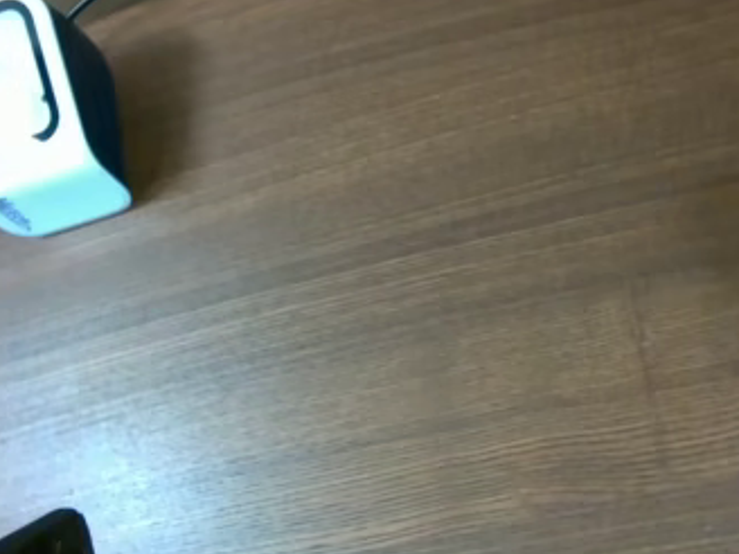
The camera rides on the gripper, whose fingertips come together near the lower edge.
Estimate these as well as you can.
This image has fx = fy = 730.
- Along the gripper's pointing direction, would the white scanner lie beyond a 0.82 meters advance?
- No.
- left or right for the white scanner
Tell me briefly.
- It's left for the white scanner.
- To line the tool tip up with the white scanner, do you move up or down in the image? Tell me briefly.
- Up, toward the white scanner.
